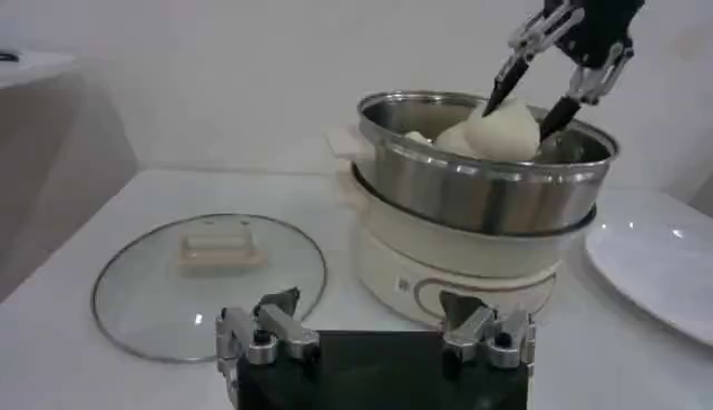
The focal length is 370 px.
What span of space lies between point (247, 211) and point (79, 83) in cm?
40.1

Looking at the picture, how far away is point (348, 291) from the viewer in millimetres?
485

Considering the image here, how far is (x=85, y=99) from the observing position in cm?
69.0

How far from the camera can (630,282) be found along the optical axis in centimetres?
52.3

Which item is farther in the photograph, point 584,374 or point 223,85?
point 223,85

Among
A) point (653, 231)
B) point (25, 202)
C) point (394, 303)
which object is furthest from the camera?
point (25, 202)

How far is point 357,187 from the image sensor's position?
43.1cm

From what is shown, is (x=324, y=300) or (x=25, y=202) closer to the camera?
(x=324, y=300)

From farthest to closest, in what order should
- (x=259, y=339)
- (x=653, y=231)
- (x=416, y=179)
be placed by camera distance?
(x=653, y=231) → (x=416, y=179) → (x=259, y=339)

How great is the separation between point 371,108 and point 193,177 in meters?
0.444

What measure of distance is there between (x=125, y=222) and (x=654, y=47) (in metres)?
0.995

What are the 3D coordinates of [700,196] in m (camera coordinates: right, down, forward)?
(0.818, -0.021, 0.864)

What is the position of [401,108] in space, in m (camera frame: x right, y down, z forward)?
(0.067, -0.137, 0.520)

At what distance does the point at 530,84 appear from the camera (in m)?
0.720

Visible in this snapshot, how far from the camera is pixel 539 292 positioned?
0.416 m

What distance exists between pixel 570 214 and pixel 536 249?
1.79 inches

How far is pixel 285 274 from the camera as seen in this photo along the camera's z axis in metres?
0.503

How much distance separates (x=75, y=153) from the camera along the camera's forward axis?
74.2cm

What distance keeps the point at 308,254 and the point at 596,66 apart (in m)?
0.408

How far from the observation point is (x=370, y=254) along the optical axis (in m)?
0.453

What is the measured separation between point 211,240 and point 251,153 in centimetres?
33.1

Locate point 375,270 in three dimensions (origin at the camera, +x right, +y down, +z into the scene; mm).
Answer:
(27, 79, 448)

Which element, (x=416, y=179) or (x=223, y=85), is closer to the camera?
(x=416, y=179)
